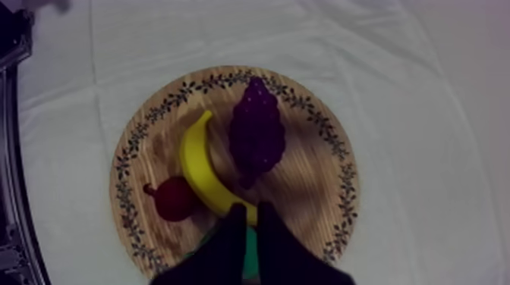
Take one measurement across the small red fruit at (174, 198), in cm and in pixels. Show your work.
Real size ≈ 4.8 cm
Edge pixels: (164, 181), (186, 218)
Apparent size = √((186 - 164)² + (218 - 181)²) = 43 px
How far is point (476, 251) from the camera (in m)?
0.36
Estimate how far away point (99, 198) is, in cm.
32.9
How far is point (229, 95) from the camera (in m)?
0.37
